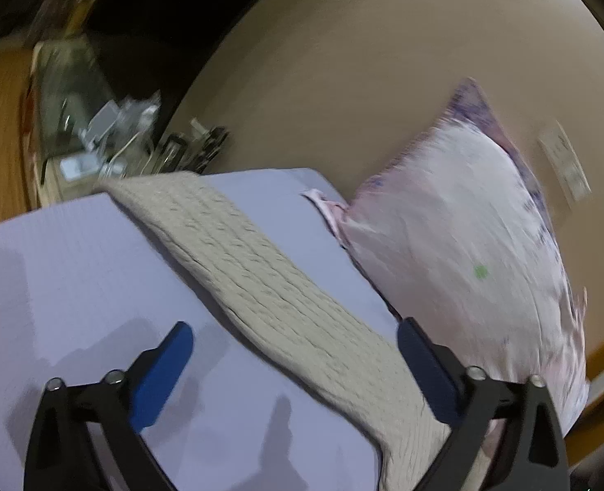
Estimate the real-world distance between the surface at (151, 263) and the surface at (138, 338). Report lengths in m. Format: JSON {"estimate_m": 0.051}
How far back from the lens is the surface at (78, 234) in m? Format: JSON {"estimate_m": 0.108}
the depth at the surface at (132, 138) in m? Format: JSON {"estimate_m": 0.401}
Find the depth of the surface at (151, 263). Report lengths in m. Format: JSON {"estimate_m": 0.140}
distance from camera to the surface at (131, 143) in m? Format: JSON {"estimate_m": 0.408}
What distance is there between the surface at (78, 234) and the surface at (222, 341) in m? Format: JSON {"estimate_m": 0.115}
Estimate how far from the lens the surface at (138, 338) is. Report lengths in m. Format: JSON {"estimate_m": 0.107}
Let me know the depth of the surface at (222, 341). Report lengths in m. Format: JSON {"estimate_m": 0.146}
